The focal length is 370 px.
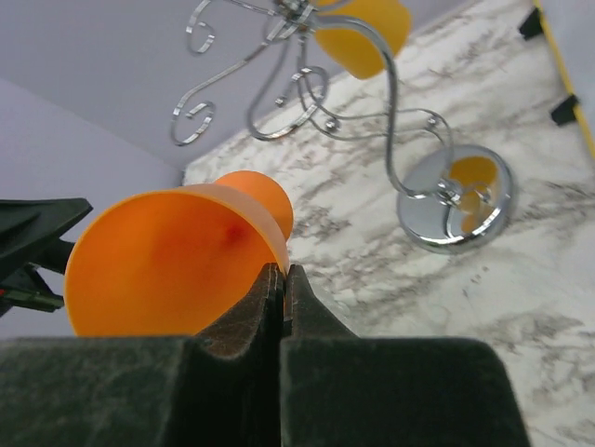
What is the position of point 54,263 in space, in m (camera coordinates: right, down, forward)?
(-0.243, 0.037, 0.357)

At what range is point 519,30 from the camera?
47.9 cm

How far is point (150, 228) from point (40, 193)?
802 millimetres

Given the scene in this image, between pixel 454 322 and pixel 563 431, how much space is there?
5.22 inches

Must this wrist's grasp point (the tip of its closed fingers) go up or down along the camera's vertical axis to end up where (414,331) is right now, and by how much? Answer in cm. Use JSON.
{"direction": "down", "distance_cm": 10.9}

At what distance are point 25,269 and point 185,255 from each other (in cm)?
21.3

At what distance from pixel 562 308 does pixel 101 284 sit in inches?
15.86

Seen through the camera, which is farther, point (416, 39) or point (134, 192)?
point (134, 192)

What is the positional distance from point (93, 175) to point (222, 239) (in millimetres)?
843

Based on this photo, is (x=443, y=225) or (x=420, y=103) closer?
(x=443, y=225)

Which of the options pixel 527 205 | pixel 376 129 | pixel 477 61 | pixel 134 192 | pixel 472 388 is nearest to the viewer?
pixel 472 388

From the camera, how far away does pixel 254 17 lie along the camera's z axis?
63.7 cm

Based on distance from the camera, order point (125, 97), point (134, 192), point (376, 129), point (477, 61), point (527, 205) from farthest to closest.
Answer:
point (134, 192)
point (125, 97)
point (376, 129)
point (477, 61)
point (527, 205)

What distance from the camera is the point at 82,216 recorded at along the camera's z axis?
0.273 meters

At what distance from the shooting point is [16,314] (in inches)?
27.55

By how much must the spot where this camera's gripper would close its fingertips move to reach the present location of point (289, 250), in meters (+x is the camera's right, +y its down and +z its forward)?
(-0.013, 0.024, 0.486)

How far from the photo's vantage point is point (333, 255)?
0.568 metres

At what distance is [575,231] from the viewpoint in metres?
0.372

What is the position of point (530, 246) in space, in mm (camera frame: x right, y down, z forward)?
(251, 22, 394)

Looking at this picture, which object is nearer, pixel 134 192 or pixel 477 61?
pixel 477 61

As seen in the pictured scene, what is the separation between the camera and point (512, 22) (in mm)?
513

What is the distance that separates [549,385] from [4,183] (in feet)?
3.159

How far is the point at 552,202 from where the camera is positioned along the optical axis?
0.395m

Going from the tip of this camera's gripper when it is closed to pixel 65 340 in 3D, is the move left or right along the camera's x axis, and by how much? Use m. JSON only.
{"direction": "left", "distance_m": 0.016}

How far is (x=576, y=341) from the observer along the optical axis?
0.339 meters

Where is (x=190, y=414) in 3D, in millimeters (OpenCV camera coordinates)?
(-11, 20, 38)

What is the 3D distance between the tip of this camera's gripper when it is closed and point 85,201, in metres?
0.203
